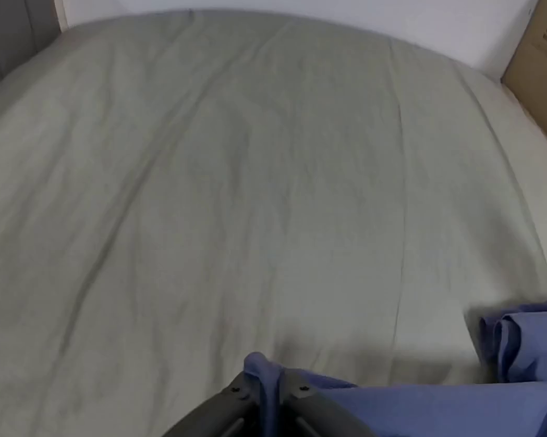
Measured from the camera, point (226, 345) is 7.6 inches away.
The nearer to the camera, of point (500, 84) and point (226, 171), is point (226, 171).
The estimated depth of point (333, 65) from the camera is 20.2 inches.
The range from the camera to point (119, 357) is 6.9 inches.
